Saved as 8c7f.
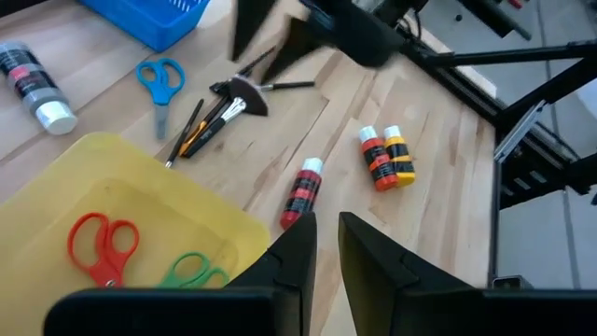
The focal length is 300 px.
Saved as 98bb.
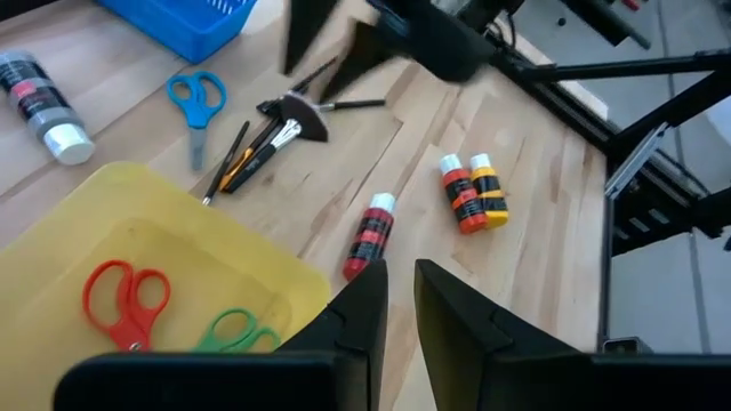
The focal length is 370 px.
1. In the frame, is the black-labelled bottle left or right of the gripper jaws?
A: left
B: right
A
